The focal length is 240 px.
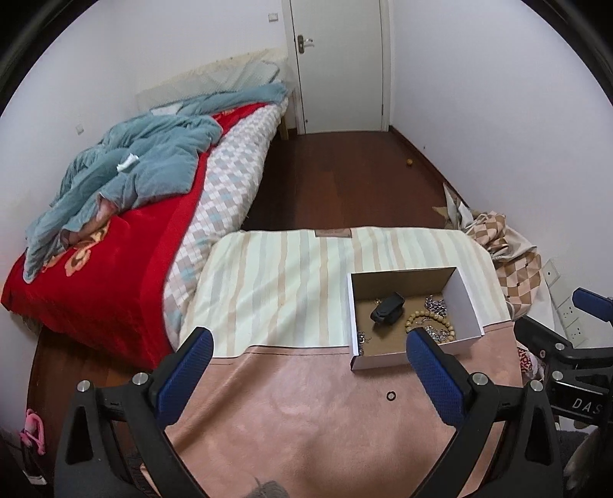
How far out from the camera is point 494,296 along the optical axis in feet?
1.10

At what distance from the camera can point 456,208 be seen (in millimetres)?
827

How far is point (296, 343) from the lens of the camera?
1.069ft

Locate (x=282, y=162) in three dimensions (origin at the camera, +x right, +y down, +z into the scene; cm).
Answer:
(-19.7, -73.9, 168.4)

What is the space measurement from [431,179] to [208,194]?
147.1cm

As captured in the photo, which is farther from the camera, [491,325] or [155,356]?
[155,356]

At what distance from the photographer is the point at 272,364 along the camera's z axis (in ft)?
1.00

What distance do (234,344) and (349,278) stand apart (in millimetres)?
197

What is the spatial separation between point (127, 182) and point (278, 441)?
764 millimetres

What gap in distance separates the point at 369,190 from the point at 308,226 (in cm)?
47.7

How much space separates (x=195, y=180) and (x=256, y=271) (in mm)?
384

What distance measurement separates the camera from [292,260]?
16.80 inches

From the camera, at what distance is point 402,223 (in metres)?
1.15

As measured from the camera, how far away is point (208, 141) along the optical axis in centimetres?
72.5

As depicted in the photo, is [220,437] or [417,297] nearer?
[220,437]

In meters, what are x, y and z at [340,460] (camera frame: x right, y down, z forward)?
(0.040, 0.250, 0.212)

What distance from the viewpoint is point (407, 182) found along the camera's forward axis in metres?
1.40

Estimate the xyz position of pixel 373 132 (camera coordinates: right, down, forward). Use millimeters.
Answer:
(655, -1275, 2044)

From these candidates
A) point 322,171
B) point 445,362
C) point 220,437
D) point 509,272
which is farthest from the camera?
point 322,171

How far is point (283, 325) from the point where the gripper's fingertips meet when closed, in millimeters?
212

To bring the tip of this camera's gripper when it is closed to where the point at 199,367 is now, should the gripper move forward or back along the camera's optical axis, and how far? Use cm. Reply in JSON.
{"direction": "back", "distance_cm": 4.3}

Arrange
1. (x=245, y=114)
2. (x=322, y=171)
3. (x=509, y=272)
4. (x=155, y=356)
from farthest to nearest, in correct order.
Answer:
(x=322, y=171)
(x=245, y=114)
(x=509, y=272)
(x=155, y=356)

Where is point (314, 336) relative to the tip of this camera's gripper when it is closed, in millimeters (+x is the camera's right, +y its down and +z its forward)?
(9, 78, 202)

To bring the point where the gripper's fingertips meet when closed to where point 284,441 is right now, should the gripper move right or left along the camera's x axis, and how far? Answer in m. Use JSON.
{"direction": "left", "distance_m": 0.030}

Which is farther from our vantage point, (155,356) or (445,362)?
(155,356)

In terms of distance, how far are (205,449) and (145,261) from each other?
1.159ft

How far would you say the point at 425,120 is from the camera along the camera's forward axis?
1.34 metres
